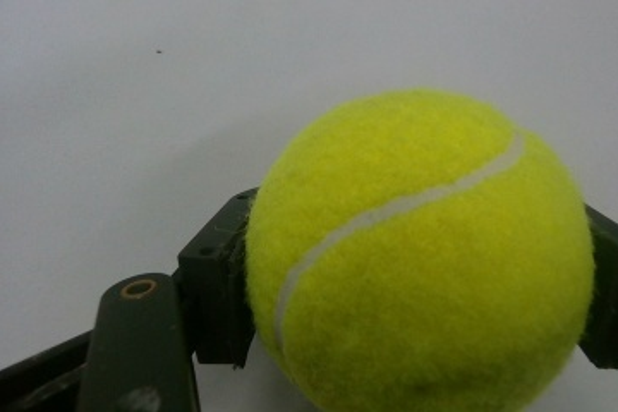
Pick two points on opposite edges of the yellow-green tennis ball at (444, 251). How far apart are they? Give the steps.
Physical size ≈ 6.3 cm
Opposite edges: (248, 251), (591, 251)
Size in pixels = 591 - 248 = 343 px
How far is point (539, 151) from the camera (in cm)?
6.7
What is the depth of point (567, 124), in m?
0.143
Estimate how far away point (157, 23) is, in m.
0.130
